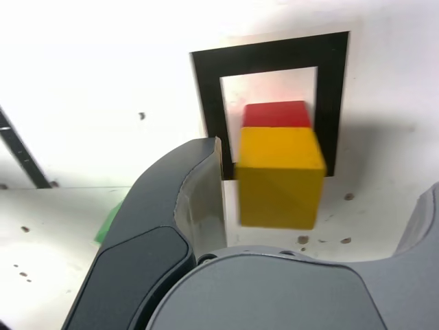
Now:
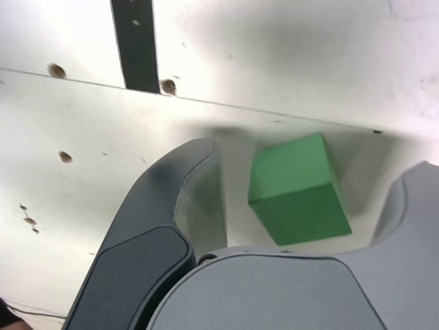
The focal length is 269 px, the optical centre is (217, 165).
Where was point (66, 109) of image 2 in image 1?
[15, 203]
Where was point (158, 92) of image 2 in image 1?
[52, 187]
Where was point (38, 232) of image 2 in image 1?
[30, 281]
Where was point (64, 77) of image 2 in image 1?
[7, 188]
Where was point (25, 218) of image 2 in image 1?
[18, 273]
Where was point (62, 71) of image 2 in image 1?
[5, 186]
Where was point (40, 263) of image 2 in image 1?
[42, 306]
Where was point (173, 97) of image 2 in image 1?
[59, 188]
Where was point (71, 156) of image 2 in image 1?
[28, 228]
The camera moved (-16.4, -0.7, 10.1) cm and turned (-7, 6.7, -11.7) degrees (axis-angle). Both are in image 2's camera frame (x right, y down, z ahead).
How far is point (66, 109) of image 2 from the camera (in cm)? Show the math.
Same point in image 1: (15, 203)
Lens distortion: small
Without the rotation = (15, 203) rotated by (7, -6.7, 11.7) degrees = (-39, 123)
Parallax in x = -39 − 66 = -105 px
Pixels from centre = -39 − 217 = -256 px
Depth = (focal length × move right − pixels from centre × move ahead) / parallax = (269 × (-16.4) − (-256) × 10.1) / (-105) = (-4411.6 − (-2585.6)) / (-105) = -1826 / (-105) = 17.4 cm
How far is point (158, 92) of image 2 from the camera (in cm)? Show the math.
Same point in image 1: (52, 187)
Lens distortion: small
Without the rotation = (52, 187) rotated by (7, -6.7, 11.7) degrees = (7, 114)
Parallax in x = 7 − 158 = -151 px
Pixels from centre = 7 − 217 = -210 px
Depth = (focal length × move right − pixels from centre × move ahead) / parallax = (269 × (-16.4) − (-210) × 10.1) / (-151) = (-4411.6 − (-2121)) / (-151) = -2290.6 / (-151) = 15.2 cm
